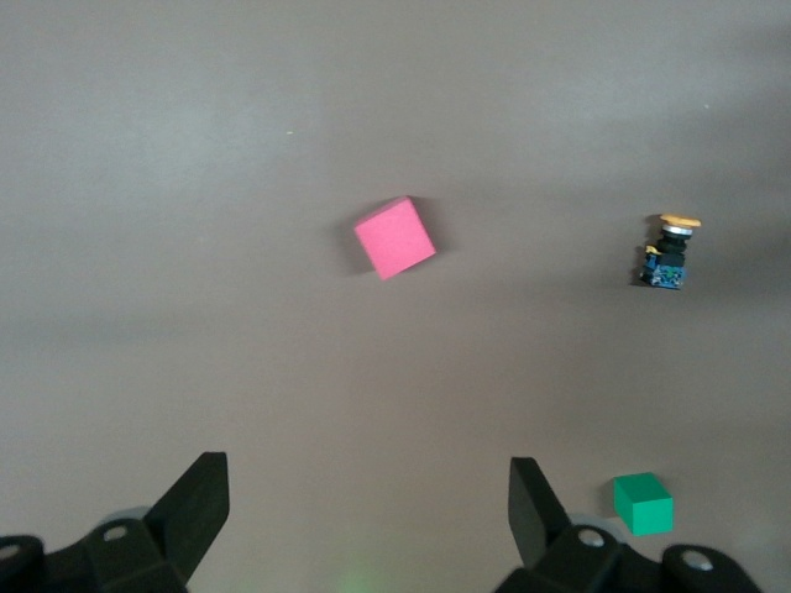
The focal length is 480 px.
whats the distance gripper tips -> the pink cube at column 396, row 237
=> approx. 32.2 cm
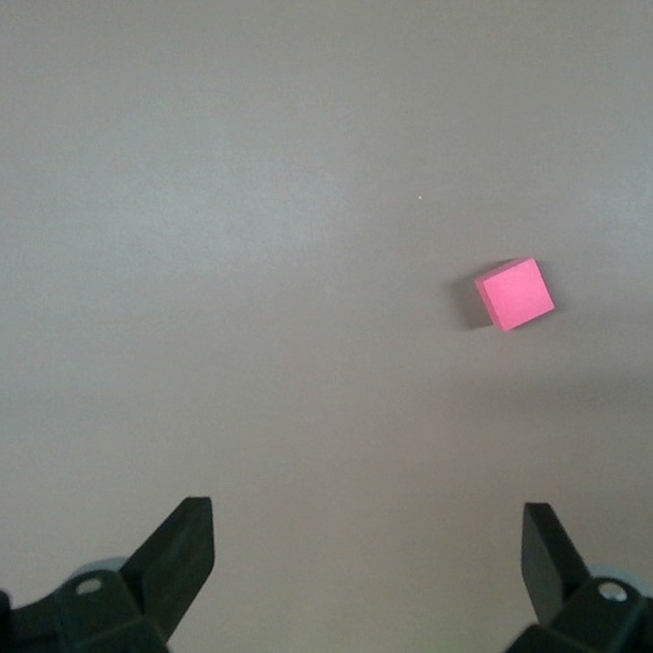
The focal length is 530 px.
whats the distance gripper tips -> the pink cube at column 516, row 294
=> approx. 42.5 cm
